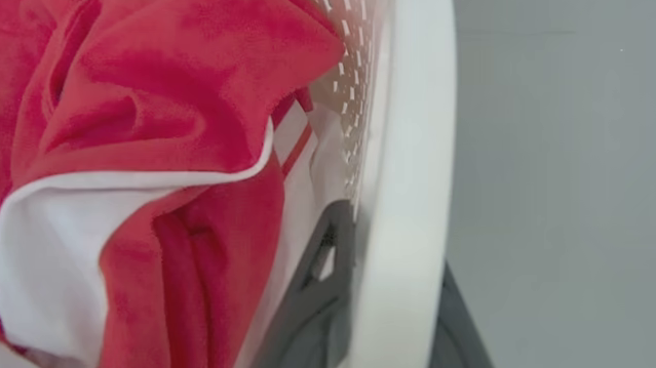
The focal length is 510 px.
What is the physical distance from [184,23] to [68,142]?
0.048 metres

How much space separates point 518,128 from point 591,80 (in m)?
0.041

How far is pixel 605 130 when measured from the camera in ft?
0.713

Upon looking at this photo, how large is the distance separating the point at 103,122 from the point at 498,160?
15.8cm

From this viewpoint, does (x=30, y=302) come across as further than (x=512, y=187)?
No

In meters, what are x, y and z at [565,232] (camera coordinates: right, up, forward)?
(0.102, -0.021, 0.211)

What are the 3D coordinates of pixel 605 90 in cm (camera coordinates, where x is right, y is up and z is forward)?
(12.6, 4.2, 22.1)

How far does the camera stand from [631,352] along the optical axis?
0.198m

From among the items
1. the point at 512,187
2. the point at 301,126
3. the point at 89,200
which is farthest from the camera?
the point at 512,187

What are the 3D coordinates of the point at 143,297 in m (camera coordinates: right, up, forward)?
(-0.050, -0.031, 0.142)

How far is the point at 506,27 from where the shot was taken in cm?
23.3

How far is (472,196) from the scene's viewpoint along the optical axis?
22.0cm

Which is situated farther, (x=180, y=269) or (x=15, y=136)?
(x=15, y=136)

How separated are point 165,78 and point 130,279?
5.7 centimetres

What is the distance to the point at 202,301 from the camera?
0.158 m

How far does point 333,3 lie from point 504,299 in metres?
0.137

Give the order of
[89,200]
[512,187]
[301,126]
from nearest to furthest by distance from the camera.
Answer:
[89,200] → [301,126] → [512,187]

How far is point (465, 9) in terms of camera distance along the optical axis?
0.237m

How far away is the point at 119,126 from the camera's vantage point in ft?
0.492

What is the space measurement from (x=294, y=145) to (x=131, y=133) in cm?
5.4

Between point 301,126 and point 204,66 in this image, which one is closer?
point 204,66

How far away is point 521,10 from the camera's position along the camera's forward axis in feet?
0.768

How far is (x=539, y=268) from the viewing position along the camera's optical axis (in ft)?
0.688
